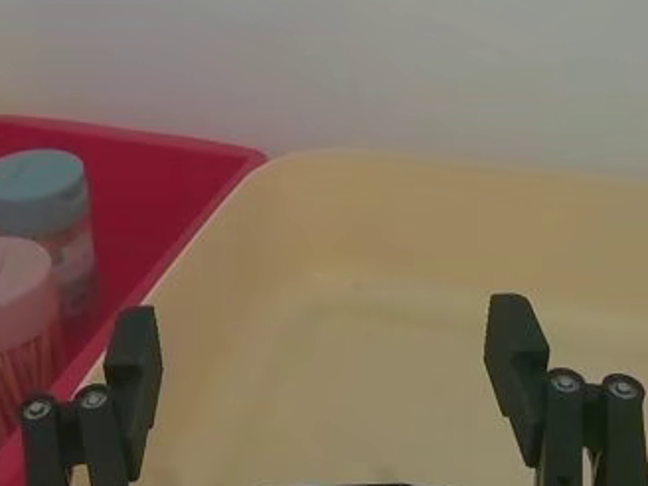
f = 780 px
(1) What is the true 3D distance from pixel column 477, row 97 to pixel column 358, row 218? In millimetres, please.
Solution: Around 88 millimetres
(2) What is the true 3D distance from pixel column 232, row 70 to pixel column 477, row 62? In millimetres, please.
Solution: Around 137 millimetres
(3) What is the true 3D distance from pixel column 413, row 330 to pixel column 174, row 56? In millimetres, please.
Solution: Around 205 millimetres
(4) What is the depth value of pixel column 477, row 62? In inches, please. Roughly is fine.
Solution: Around 15 inches
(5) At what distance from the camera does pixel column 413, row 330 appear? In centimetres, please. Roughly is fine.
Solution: Around 40 centimetres
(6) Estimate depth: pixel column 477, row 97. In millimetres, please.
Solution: Around 403 millimetres
